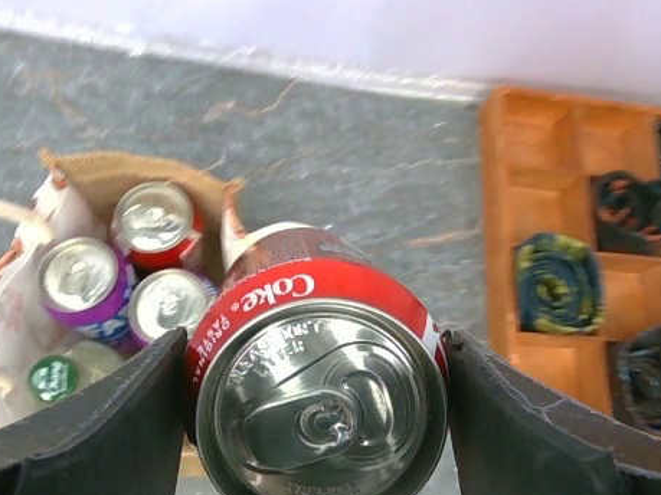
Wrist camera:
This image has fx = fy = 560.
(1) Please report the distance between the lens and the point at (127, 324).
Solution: 39 centimetres
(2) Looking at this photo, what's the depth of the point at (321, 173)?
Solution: 57 centimetres
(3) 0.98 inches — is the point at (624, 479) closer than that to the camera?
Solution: nope
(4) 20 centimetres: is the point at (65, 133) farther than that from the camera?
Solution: yep
